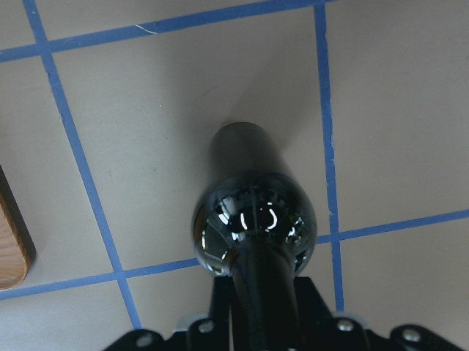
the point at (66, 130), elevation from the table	0.0 cm.
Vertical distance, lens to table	32.3 cm.
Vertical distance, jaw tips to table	19.3 cm.
